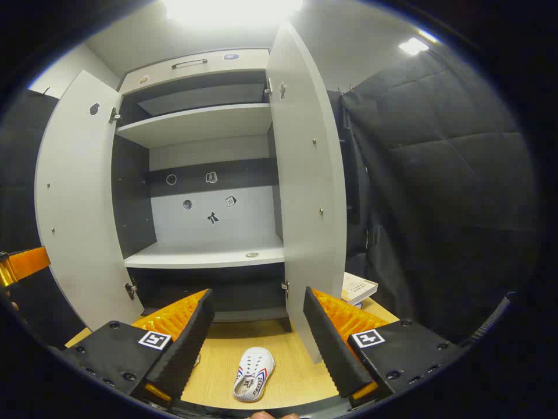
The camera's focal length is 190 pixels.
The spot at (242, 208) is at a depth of 70.3 cm.
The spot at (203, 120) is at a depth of 46.2 cm.
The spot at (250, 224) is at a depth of 71.4 cm.
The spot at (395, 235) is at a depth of 83.1 cm.
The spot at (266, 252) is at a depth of 47.9 cm.
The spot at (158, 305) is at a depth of 41.6 cm.
